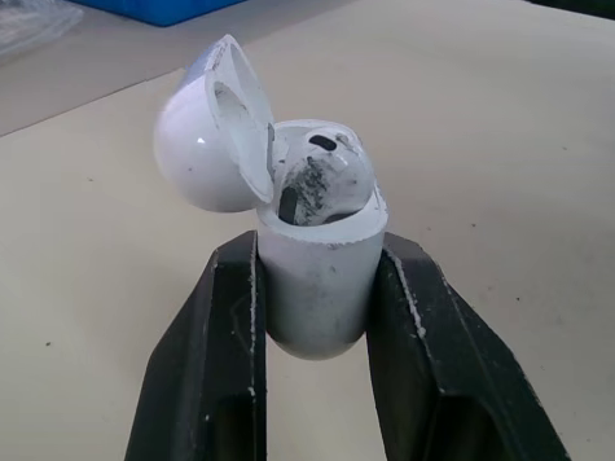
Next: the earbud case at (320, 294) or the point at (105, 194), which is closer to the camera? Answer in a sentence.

Looking at the earbud case at (320, 294) and the point at (105, 194), the camera sits closer to the earbud case at (320, 294).

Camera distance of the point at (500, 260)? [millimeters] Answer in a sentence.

The distance between the camera and the point at (500, 260) comes out to 218 mm.

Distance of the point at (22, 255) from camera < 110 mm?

no

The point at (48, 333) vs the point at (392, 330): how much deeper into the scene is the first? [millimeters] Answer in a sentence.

Along the viewing axis, the point at (48, 333) lies beyond the point at (392, 330) by 91 mm.

